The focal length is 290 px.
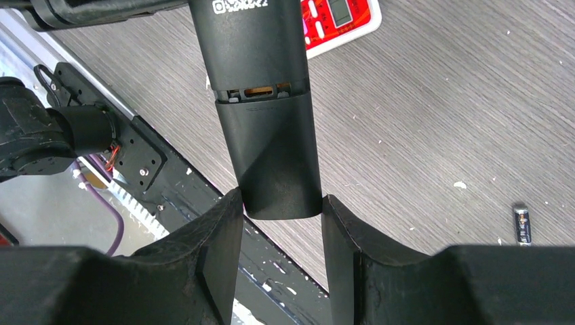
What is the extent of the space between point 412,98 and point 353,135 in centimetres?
6.3

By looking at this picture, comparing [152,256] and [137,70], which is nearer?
[152,256]

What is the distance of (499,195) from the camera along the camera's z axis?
262mm

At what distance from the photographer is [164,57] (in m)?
0.34

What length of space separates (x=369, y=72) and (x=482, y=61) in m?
0.09

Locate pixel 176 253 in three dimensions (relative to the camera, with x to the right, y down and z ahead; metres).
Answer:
(-0.027, 0.021, 0.069)

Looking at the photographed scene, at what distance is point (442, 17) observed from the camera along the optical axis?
0.794ft

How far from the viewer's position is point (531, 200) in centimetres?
25.4

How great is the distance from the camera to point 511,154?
25.1 centimetres

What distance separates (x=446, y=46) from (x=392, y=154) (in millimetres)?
104

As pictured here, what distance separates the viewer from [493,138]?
252 mm

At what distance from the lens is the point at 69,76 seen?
386mm

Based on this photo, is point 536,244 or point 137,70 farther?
point 137,70

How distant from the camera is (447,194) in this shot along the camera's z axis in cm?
27.6

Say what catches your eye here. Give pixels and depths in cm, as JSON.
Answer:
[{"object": "black remote", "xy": [268, 101], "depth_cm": 11.4}, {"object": "table", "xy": [441, 101], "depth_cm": 25.8}]

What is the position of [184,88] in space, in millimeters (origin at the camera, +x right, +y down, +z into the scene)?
(-123, -88, 342)

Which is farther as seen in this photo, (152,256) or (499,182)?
(499,182)

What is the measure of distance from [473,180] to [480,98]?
7.3 centimetres
